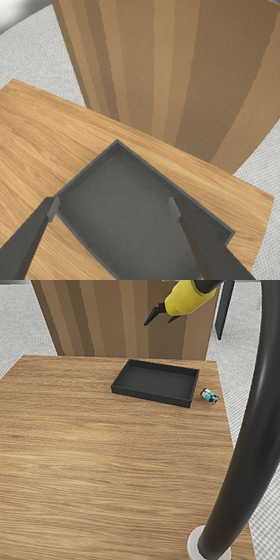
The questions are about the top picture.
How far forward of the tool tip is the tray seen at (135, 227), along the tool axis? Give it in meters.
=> 0.180 m
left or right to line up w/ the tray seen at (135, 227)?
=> Right
